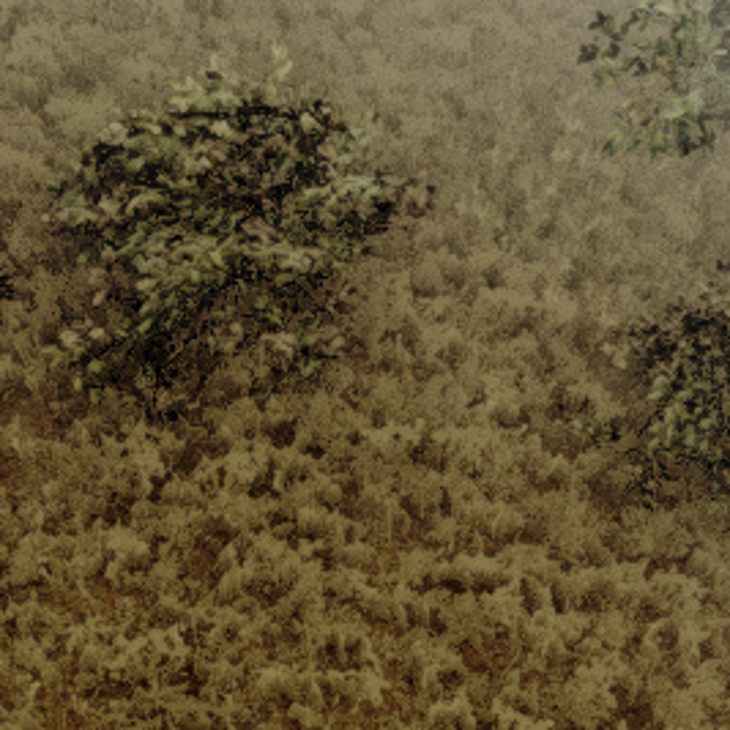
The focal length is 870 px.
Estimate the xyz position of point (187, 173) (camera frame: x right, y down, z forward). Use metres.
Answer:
(-1.28, -1.39, 7.45)

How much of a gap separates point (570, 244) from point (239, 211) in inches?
206

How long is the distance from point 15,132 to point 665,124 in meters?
6.82

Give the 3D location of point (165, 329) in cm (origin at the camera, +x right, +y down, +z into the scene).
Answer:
(-154, -21, 763)

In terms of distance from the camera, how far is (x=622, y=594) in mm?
8166

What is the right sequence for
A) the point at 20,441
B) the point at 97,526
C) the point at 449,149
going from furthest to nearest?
the point at 449,149 → the point at 20,441 → the point at 97,526

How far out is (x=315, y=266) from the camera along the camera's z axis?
8.12 metres

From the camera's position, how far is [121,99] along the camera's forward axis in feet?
40.3

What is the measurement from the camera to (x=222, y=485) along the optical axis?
8558mm

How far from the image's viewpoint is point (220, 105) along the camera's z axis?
333 inches

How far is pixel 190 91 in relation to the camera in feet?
25.6

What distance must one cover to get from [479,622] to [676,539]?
2.53 metres

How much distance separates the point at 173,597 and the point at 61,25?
28.6 feet

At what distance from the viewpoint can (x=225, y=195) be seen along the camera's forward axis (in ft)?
25.1

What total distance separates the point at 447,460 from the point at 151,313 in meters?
3.31

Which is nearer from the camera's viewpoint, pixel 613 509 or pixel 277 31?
pixel 613 509

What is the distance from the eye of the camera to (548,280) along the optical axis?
11.3 meters

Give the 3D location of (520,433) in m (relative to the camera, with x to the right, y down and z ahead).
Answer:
(1.65, 0.73, 9.04)

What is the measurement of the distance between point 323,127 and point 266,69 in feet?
20.6

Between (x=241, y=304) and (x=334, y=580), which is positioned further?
(x=241, y=304)

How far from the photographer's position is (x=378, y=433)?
27.8ft

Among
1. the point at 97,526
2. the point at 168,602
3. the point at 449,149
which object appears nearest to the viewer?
the point at 168,602

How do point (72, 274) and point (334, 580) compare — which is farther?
point (72, 274)
